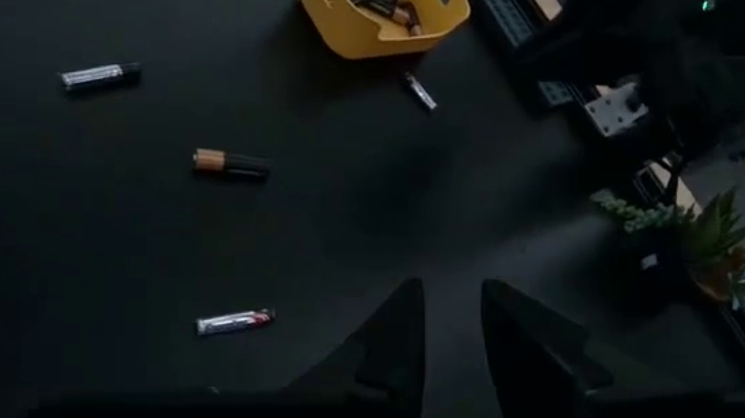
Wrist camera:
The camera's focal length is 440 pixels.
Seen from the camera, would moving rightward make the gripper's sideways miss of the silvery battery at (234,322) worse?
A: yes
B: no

A

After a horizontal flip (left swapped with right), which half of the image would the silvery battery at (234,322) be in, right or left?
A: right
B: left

A

